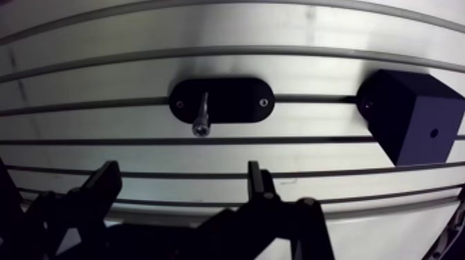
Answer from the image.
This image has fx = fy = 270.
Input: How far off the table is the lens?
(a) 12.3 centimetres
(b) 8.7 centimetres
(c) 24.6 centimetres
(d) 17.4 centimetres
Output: c
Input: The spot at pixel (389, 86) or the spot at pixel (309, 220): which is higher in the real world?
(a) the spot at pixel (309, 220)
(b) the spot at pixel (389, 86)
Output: a
